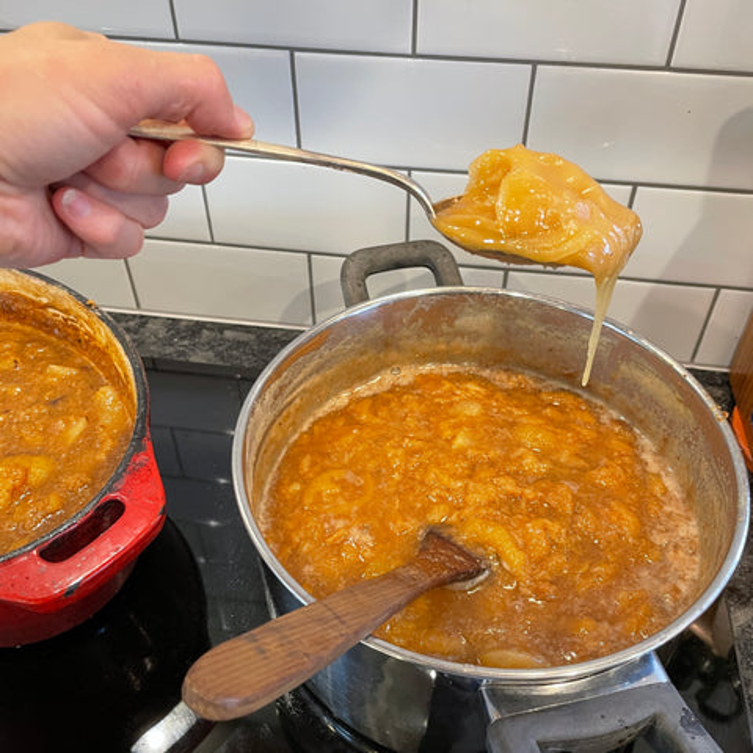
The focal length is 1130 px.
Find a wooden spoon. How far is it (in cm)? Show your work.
Pixel: (316, 634)
Edge pixels: (187, 703), (469, 552)
Span in pixels = √((469 - 187)² + (703 - 552)²) = 320 px
True span ≈ 15.5 cm
Distance from the camera = focal length × true span / span in pixels = 1130 × 15.5 / 320 = 54.7 cm
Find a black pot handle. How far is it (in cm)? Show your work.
Pixel: (396, 262)
Edge pixels: (341, 275), (454, 258)
Span in pixels = √((454 - 341)² + (275 - 258)²) = 114 px
True span ≈ 8.0 cm
Distance from the camera = focal length × true span / span in pixels = 1130 × 8.0 / 114 = 79.3 cm
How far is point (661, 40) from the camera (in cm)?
75.5
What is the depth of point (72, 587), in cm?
63.8
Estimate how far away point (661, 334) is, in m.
0.913
